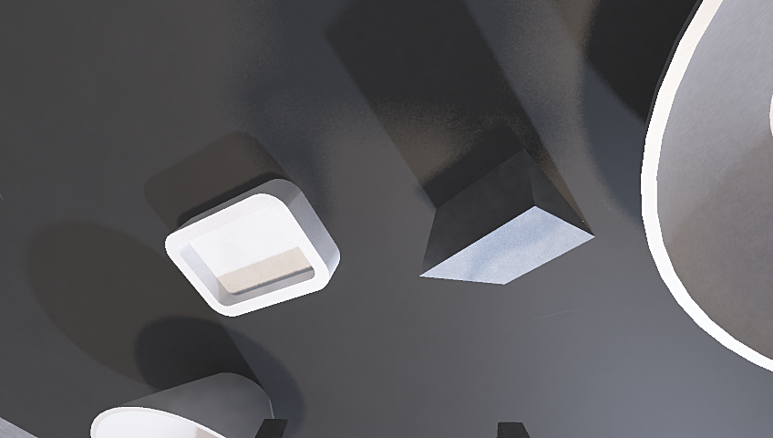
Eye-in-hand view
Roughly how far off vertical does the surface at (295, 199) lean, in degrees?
0 deg
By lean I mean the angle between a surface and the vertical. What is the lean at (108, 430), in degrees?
32 deg
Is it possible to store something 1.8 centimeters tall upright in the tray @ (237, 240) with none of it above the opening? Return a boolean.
false
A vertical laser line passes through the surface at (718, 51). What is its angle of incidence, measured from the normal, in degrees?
41 deg
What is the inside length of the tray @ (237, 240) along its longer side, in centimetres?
6.6 centimeters
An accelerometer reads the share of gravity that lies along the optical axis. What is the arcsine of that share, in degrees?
58 deg
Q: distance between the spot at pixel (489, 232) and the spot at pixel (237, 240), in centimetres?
13.6 centimeters
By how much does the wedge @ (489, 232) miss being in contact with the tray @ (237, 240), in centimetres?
5.5 centimeters
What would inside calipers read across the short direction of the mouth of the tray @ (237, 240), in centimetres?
4.2 centimeters
